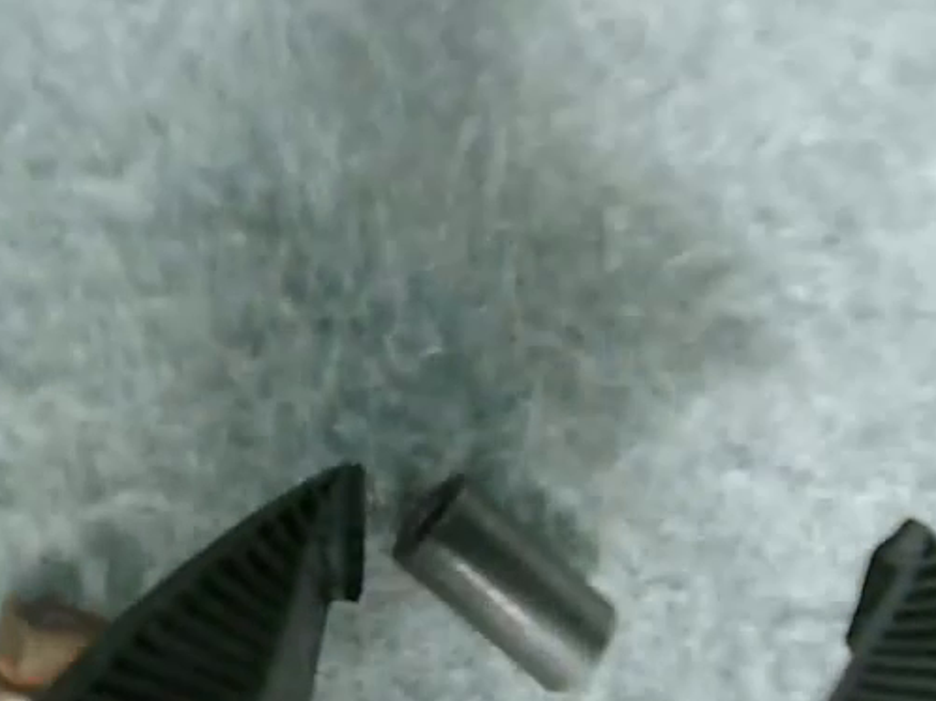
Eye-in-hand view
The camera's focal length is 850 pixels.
From where this photo was taken, how far away is the bolt seen at [31, 647], in m? No need to be exact.
0.11 m.
Estimate the physical length of the sleeve seen at [502, 581] from the picture. (in m) No need to be exact.
0.04 m.
